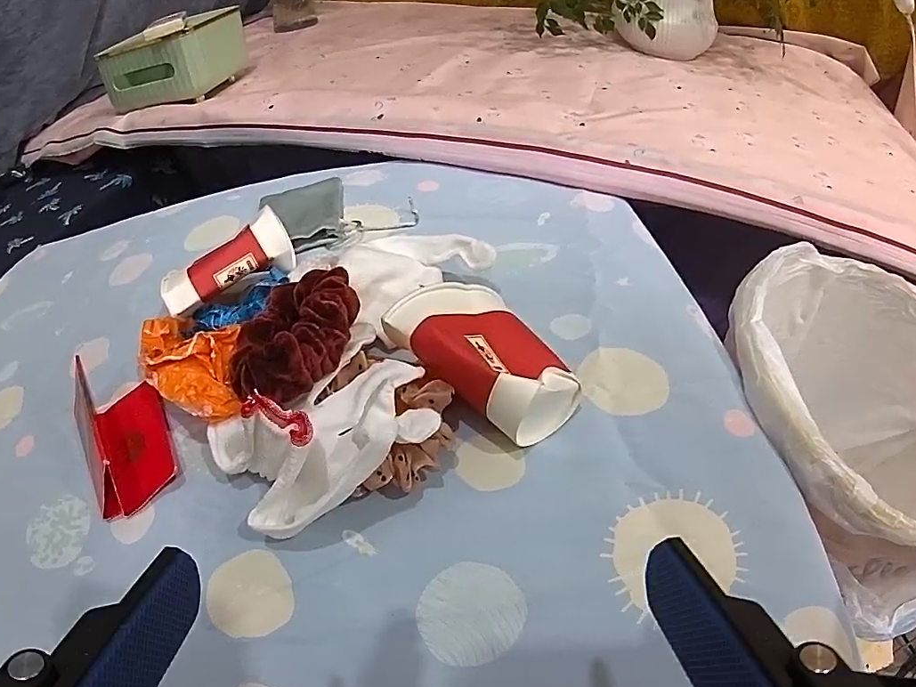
Prompt: To decrease the gap between the red-and-white cup @ <458, 327> and the brown scrunchie @ <290, 348> by moving only the red-and-white cup @ <458, 327>, do I sweep it left or right in the image?
Response: Left.

Prompt: If the grey pouch @ <310, 211> and the red-and-white cup @ <458, 327> were slid sideways until both sat on one line of sight from the camera, which would be hidden behind the other, the red-and-white cup @ <458, 327> or the grey pouch @ <310, 211>?
Response: The grey pouch.

Prompt: To push the red-and-white cup @ <458, 327> toward the brown scrunchie @ <290, 348>, which side of the red-and-white cup @ <458, 327> does my hand go on, right or left, from the camera's view?
Response: Right.

